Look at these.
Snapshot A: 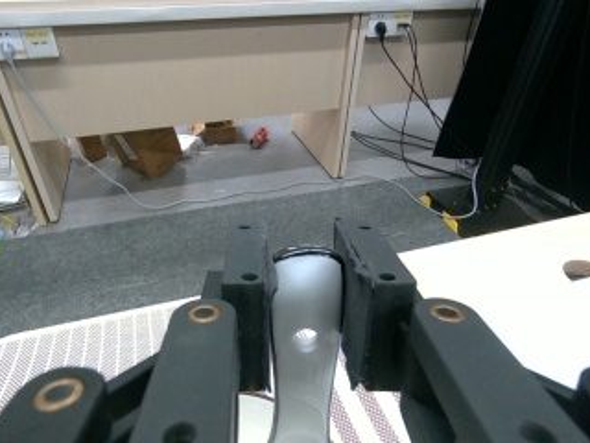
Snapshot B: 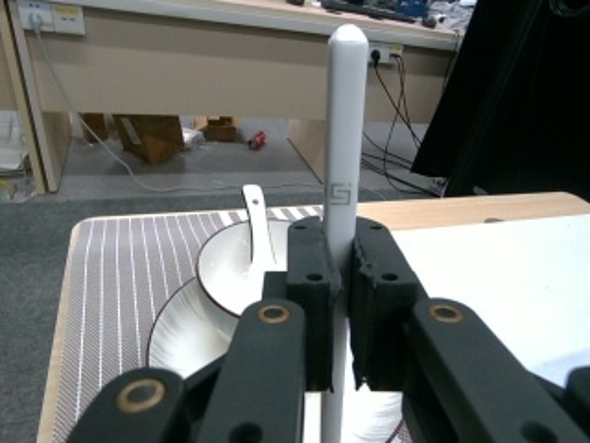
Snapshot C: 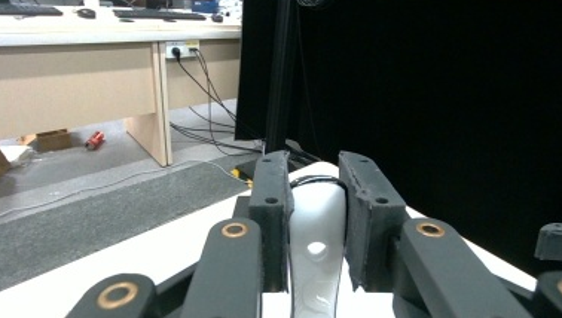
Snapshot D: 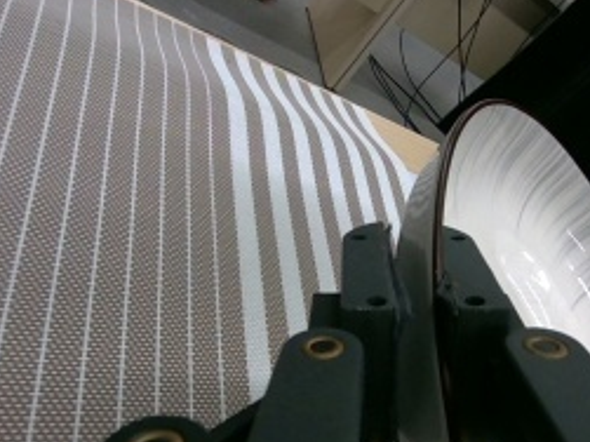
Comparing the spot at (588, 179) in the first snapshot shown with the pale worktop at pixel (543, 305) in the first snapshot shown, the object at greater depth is the spot at (588, 179) in the first snapshot shown.
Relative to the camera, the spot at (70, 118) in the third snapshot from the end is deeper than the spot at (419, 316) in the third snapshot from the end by 1.9 metres.
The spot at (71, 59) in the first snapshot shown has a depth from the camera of 1.2 metres.
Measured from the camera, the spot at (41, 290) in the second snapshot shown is 1.2 metres away.
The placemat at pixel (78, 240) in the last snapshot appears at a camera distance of 0.2 metres.
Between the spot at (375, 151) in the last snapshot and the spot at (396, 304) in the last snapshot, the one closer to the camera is the spot at (396, 304) in the last snapshot.
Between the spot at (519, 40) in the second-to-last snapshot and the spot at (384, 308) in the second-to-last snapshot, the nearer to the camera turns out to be the spot at (384, 308) in the second-to-last snapshot.
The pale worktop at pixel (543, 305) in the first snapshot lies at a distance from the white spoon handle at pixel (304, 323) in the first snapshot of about 0.3 metres.
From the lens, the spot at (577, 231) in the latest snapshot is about 0.2 metres away.
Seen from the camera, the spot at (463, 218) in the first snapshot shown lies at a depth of 1.6 metres.
